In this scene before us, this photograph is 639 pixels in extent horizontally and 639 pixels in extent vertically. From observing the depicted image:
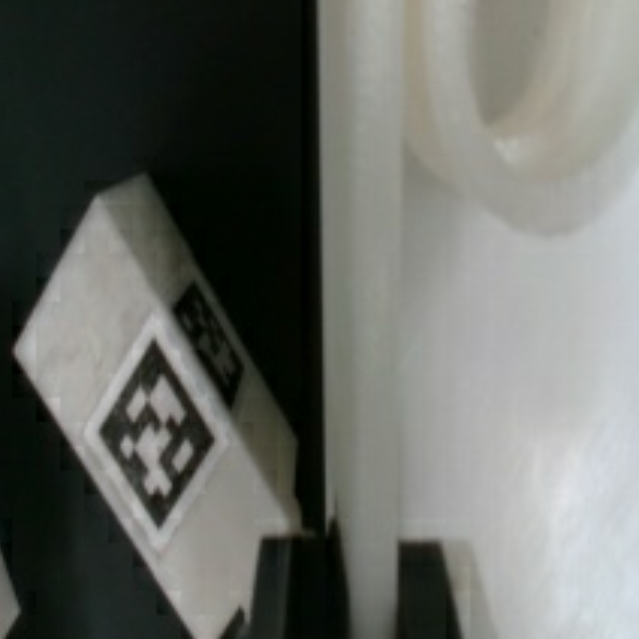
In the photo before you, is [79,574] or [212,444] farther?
[79,574]

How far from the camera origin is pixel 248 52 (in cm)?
12.9

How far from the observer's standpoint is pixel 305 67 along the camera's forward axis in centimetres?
13.0

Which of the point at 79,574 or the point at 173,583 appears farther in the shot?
the point at 79,574

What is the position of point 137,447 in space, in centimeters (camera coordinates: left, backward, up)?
(4.1, -10.9, -1.6)

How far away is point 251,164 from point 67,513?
0.083m

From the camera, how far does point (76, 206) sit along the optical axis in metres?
0.135

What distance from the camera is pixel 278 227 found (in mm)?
135

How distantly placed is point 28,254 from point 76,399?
4.5 cm

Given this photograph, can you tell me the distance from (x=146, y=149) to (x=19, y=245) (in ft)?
0.130

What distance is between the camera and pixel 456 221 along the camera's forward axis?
12.2 cm

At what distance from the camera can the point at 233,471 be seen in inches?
4.26

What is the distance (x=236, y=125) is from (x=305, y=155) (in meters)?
0.020

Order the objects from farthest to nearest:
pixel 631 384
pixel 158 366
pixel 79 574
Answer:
pixel 79 574, pixel 631 384, pixel 158 366

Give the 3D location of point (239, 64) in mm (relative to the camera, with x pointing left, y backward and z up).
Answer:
(22, -129, 39)

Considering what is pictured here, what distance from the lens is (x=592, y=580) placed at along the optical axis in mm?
136

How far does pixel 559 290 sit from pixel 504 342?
1.6cm

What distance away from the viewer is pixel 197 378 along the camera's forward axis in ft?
0.351

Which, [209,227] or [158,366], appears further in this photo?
[209,227]

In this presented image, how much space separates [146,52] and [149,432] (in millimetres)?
59

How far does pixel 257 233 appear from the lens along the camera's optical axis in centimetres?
13.5

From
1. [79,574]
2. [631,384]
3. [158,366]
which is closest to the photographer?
[158,366]

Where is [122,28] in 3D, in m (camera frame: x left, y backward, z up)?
(0.052, -0.129, 0.044)
